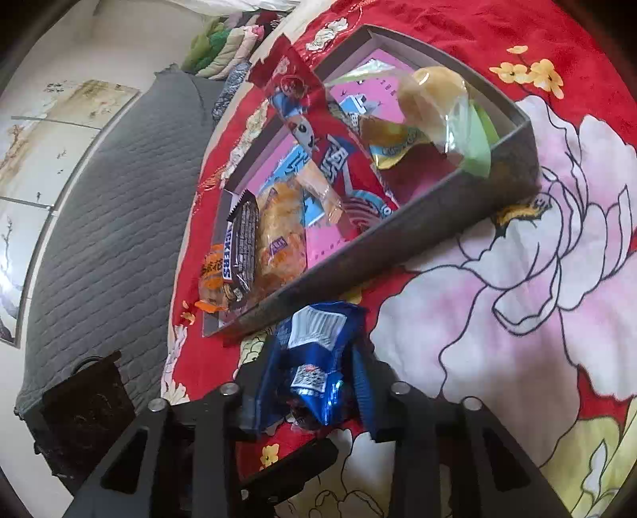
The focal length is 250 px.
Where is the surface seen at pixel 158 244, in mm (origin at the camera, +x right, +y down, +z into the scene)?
(-527, -117, 693)

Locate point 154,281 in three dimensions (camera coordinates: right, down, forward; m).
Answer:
(-0.506, 0.008, 0.646)

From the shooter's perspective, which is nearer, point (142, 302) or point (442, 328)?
point (442, 328)

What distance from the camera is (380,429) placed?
0.206ft

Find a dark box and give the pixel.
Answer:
(88, 405)

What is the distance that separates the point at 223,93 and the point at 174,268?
3.101 ft

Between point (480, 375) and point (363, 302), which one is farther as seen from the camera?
point (363, 302)

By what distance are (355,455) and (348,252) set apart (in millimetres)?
103

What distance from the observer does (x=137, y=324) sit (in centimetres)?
57.1

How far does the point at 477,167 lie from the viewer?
0.06m

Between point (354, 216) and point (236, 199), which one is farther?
point (236, 199)

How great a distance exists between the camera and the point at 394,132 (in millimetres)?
104

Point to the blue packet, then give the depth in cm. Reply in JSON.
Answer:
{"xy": [314, 330], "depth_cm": 10.4}

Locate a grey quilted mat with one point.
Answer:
[99, 199]

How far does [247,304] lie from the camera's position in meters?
0.15

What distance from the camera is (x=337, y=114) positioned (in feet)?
0.30

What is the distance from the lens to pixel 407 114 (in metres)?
0.08

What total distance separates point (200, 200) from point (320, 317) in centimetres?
59.0

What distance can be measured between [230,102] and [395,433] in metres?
1.30

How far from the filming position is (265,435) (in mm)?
163
